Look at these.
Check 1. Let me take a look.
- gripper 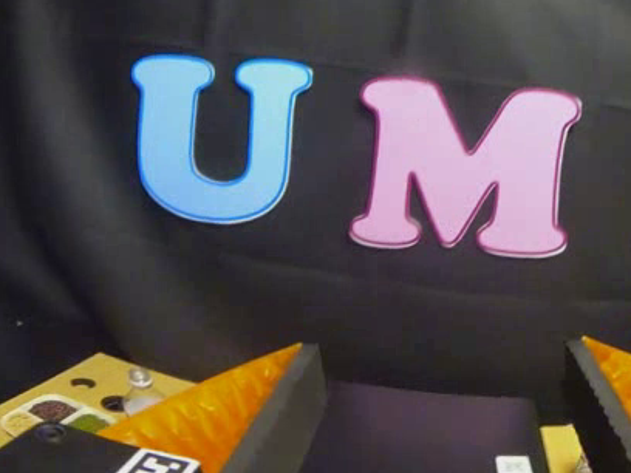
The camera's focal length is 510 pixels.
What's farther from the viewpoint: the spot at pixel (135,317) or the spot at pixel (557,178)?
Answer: the spot at pixel (135,317)
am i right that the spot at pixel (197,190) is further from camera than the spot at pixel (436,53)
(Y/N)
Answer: Y
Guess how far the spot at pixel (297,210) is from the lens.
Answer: 82.4 centimetres
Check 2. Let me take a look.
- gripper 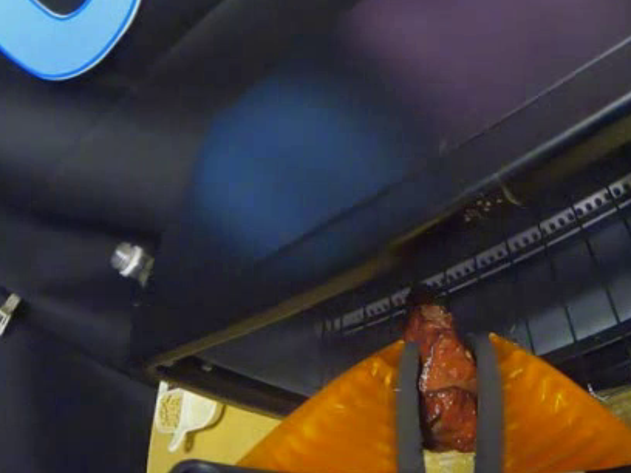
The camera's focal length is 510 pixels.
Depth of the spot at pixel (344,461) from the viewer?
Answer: 9.1 centimetres
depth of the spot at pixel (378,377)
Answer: 12.5 centimetres
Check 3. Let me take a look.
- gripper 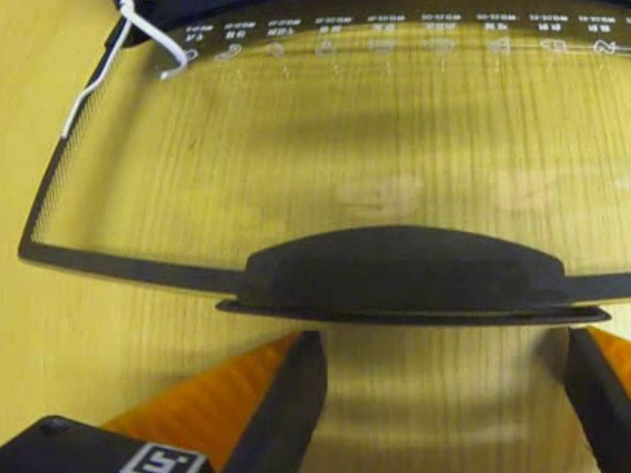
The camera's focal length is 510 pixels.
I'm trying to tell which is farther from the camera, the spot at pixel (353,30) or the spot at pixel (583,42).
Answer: the spot at pixel (353,30)
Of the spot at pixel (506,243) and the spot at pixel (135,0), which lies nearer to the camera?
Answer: the spot at pixel (506,243)
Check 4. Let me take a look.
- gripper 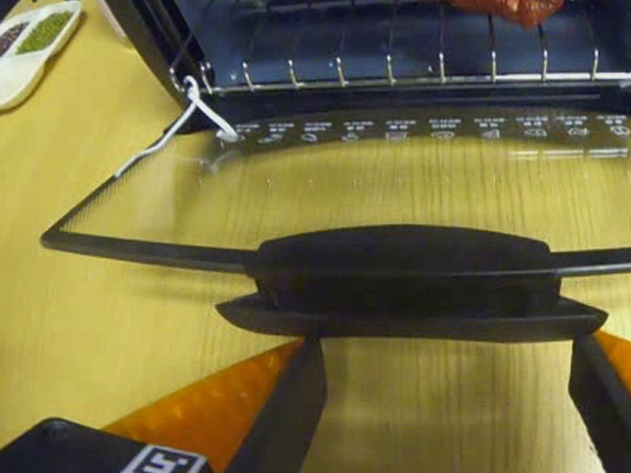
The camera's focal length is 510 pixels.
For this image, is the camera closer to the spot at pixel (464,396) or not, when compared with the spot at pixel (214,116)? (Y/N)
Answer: Y
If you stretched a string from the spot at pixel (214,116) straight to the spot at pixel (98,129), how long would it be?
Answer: 12.0 centimetres
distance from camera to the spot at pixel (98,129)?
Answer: 33.2 centimetres
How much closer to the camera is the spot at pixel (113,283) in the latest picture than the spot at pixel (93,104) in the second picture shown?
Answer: 43.9 centimetres
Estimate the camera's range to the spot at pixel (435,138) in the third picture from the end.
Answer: 14.6 centimetres
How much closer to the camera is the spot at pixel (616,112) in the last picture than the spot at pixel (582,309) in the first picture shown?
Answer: 52.7 centimetres
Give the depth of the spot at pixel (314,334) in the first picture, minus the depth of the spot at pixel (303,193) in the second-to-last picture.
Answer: 67.3 centimetres
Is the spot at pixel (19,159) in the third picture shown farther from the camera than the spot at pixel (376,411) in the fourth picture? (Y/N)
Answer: Y
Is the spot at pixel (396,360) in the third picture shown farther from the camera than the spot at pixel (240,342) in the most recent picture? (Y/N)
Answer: N
